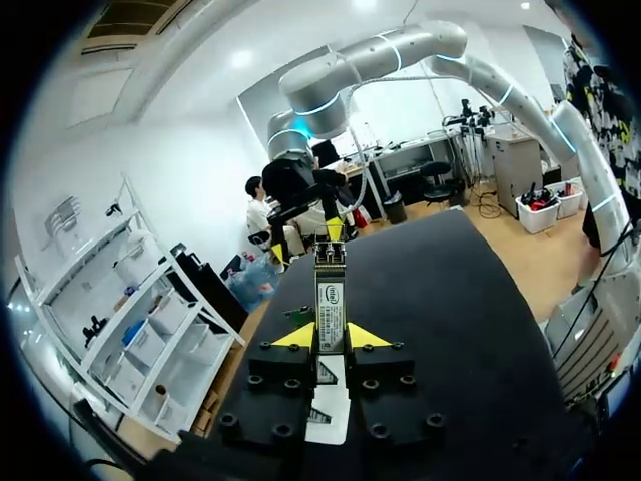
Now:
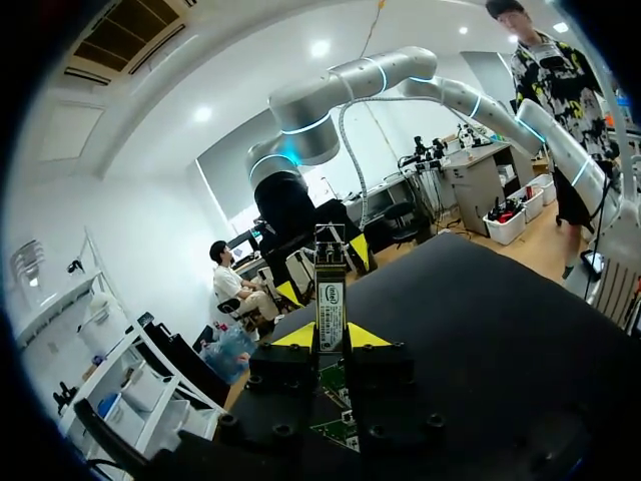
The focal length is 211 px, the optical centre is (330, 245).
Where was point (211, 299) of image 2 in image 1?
[244, 230]
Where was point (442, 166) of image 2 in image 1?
[485, 135]
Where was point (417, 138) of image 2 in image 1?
[464, 101]
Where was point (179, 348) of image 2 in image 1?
[207, 275]
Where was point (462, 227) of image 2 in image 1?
[495, 201]
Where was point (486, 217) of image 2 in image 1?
[519, 200]
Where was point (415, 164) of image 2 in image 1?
[459, 126]
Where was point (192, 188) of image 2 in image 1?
[233, 123]
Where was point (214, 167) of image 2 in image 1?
[256, 104]
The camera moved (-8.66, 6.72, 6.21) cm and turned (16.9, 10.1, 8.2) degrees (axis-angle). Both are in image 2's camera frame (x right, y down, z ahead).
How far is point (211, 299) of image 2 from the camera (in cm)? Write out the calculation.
Same point in image 1: (244, 230)
Lens distortion: too large to triangulate
Estimated depth: about 238.9 cm
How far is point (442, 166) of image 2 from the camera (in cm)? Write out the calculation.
Same point in image 1: (485, 135)
Lens distortion: too large to triangulate
Estimated depth: about 178.1 cm
